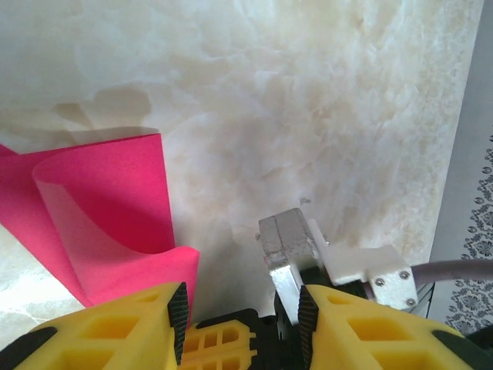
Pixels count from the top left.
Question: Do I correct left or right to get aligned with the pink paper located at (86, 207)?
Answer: left

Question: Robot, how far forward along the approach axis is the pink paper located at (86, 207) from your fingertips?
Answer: about 4 cm

